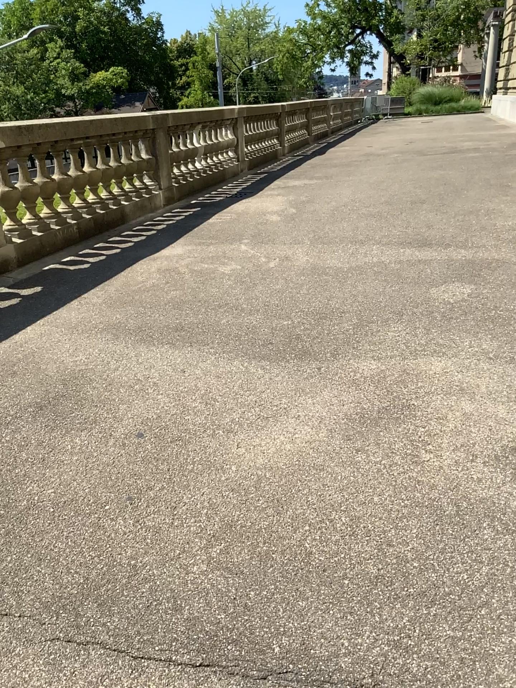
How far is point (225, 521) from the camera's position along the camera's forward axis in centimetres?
173

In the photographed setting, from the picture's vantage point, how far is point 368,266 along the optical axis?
412 cm

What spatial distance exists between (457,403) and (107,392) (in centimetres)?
150

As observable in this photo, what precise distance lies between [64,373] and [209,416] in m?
0.87

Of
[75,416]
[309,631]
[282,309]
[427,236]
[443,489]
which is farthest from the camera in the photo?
[427,236]

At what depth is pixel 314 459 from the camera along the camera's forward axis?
79.4 inches

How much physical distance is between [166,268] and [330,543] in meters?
3.10

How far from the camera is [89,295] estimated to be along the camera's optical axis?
3.92 m

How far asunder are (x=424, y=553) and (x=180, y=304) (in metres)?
2.39

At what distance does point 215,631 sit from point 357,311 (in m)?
2.25

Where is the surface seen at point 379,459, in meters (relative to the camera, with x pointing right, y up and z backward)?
(0.42, -0.43, -1.99)

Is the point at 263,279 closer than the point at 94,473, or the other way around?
the point at 94,473

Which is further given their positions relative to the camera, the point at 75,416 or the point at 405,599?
the point at 75,416

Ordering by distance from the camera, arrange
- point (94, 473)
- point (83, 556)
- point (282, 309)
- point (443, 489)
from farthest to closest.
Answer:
point (282, 309) → point (94, 473) → point (443, 489) → point (83, 556)

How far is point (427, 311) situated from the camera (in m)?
3.27

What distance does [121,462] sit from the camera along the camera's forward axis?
80.7 inches

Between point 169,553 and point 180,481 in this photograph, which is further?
point 180,481

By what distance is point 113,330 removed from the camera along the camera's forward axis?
10.7 ft

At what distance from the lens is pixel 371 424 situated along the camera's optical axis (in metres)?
2.21

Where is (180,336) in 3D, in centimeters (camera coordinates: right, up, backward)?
(-42, 0, -314)

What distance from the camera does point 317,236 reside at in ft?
16.3

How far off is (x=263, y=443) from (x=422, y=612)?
868 mm

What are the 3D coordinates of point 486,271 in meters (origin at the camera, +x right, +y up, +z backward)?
(1.55, 0.44, -3.86)
